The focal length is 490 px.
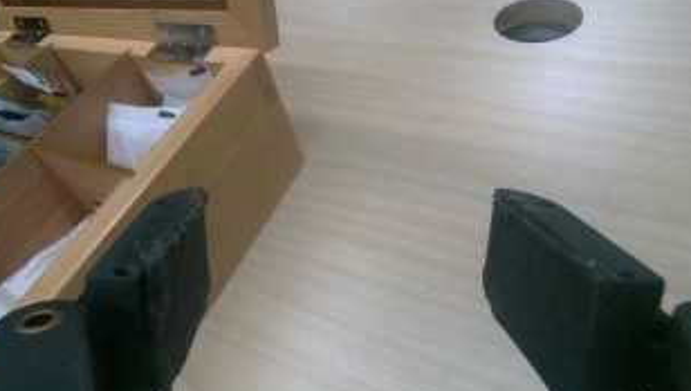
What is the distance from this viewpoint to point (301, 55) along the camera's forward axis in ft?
1.11

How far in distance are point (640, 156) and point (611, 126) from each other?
21 mm

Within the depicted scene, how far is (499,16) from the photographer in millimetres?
324

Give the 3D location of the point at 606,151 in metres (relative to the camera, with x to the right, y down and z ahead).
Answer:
(0.120, -0.020, 0.236)

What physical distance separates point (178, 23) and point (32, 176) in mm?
99

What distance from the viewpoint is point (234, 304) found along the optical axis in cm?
22.1

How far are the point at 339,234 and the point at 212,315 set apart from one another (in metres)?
0.07

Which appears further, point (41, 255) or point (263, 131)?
point (263, 131)

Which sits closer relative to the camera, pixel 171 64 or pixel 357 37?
pixel 171 64

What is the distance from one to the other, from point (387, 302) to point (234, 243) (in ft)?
0.25

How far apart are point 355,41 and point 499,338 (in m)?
0.22

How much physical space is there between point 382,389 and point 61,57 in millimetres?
253

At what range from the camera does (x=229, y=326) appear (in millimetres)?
214

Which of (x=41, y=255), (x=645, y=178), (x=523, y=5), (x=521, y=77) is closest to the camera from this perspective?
(x=41, y=255)

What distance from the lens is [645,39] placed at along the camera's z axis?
279mm

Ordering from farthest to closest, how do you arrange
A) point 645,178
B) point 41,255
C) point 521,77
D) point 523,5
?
1. point 523,5
2. point 521,77
3. point 645,178
4. point 41,255

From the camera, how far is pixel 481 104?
0.27 m

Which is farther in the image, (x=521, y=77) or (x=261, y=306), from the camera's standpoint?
(x=521, y=77)

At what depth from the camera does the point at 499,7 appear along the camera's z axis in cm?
32.5

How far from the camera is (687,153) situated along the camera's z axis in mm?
227

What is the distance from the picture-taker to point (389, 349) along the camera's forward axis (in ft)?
0.64

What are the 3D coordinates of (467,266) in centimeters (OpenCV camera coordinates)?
(5.1, 3.0, 21.2)

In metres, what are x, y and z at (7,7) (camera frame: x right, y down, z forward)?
(-0.218, -0.121, 0.292)
